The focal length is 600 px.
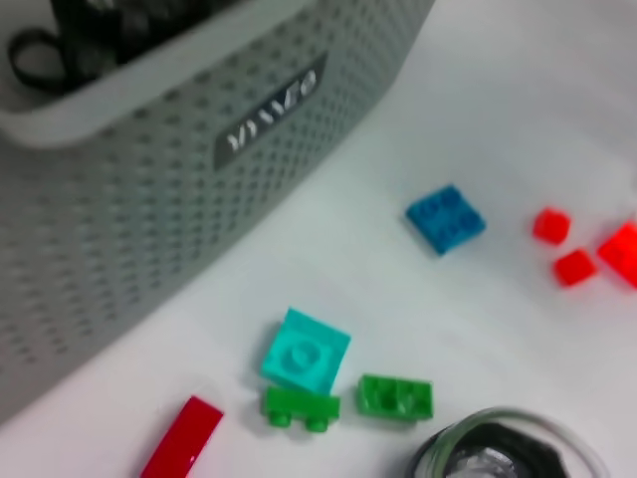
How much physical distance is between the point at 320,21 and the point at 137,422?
17.1 centimetres

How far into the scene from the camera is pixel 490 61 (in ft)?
1.34

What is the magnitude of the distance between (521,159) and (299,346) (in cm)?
19.1

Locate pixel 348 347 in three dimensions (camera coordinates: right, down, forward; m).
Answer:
(0.017, 0.049, 0.284)

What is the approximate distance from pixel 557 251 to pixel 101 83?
0.903 feet

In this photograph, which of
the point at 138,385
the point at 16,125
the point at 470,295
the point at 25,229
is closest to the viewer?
the point at 16,125

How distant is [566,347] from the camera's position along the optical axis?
309 millimetres

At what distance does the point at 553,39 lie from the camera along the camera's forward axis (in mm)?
433

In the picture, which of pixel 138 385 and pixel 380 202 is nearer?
pixel 138 385

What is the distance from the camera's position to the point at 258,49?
17.3 cm

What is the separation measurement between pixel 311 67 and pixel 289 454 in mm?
157

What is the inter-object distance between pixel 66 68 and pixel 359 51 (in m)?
0.16

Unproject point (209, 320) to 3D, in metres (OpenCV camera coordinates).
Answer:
(-0.047, 0.035, 0.277)

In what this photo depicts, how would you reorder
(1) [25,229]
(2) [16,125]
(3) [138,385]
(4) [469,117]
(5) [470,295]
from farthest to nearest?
(4) [469,117] > (5) [470,295] > (3) [138,385] > (1) [25,229] > (2) [16,125]

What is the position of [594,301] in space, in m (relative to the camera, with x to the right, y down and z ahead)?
(0.150, 0.031, 0.325)

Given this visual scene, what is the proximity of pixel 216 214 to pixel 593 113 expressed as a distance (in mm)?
287

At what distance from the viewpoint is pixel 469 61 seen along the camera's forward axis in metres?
0.40

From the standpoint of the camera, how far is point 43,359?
0.696 feet

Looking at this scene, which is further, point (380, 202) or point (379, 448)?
point (380, 202)

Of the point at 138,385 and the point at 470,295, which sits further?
the point at 470,295

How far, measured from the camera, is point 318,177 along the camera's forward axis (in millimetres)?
330

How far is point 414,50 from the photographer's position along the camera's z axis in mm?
398

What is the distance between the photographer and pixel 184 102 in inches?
6.39
